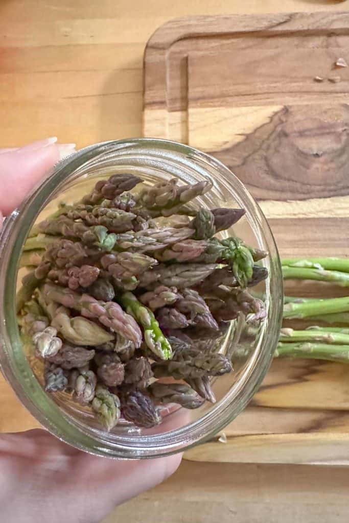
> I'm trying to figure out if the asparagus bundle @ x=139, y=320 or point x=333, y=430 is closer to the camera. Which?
asparagus bundle @ x=139, y=320
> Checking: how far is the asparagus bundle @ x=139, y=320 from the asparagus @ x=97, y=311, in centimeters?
1.3
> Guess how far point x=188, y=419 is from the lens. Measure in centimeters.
27.4
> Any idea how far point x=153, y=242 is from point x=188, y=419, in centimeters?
6.4
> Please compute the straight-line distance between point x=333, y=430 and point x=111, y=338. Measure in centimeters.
12.5
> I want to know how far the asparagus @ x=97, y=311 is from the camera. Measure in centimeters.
24.4
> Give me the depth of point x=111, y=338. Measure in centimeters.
24.6
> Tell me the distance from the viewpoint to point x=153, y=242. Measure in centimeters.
25.0
